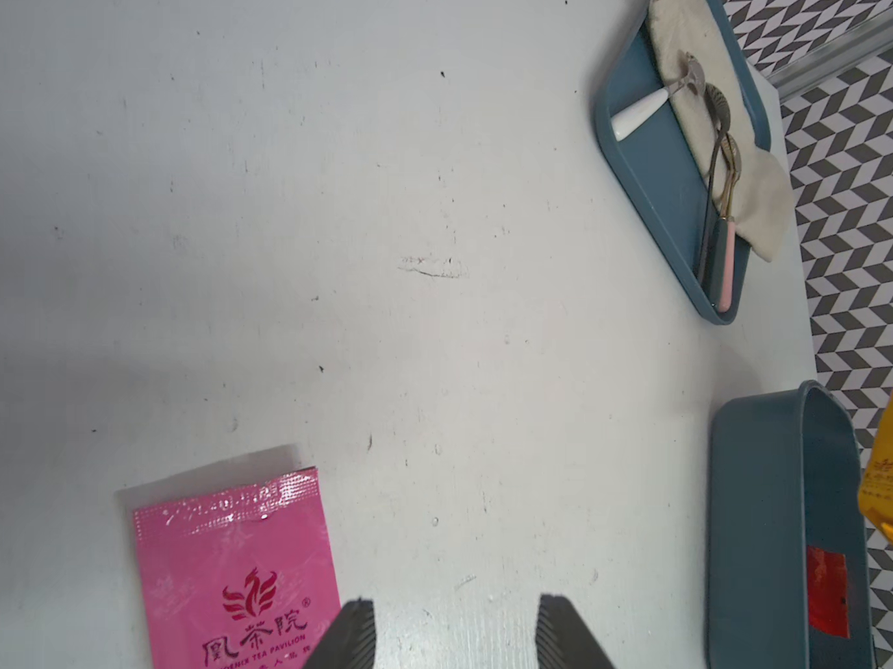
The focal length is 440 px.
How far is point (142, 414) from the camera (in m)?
0.139
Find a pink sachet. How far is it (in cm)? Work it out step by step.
Pixel: (236, 565)
Edge pixels: (146, 615), (336, 588)
Span in pixels = sqrt((336 - 146)^2 + (615 - 588)^2) = 192 px
Actual span ≈ 6.0 cm
Depth = focal length * actual span / span in pixels = 440 * 6.0 / 192 = 13.8 cm
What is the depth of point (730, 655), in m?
0.308
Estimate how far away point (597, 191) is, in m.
0.316
